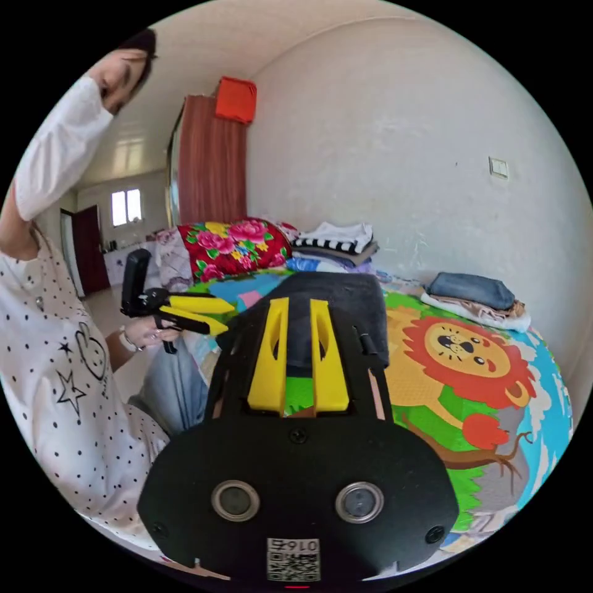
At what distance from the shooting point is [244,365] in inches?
2.80

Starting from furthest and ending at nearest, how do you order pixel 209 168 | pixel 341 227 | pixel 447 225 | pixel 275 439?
pixel 209 168
pixel 341 227
pixel 447 225
pixel 275 439

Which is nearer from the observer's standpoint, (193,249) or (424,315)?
(424,315)

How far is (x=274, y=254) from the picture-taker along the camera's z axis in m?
1.014

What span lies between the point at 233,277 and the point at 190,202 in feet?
3.195

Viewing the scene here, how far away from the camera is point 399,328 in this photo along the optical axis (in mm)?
396

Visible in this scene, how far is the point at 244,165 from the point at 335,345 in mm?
1948

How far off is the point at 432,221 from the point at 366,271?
0.456 metres

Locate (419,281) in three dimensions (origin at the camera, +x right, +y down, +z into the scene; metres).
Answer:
(0.646, -0.109, 0.799)

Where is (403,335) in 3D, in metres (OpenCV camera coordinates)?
(0.247, 0.081, 0.364)

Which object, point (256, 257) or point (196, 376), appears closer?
point (196, 376)

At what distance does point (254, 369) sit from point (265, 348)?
12 millimetres

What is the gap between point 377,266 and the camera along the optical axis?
0.952m

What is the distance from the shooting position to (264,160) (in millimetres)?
1241

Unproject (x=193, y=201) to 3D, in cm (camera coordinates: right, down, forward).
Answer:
(-89.5, -85.1, 116.6)

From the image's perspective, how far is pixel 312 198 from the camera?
1088 mm

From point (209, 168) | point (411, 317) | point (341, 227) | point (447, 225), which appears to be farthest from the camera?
point (209, 168)

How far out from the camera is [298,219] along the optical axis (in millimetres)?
1233

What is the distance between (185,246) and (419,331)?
1.052 meters

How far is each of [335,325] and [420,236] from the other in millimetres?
945

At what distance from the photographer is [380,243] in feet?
2.941

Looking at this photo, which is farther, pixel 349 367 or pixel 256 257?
pixel 256 257

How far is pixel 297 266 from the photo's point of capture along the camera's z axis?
90.9cm
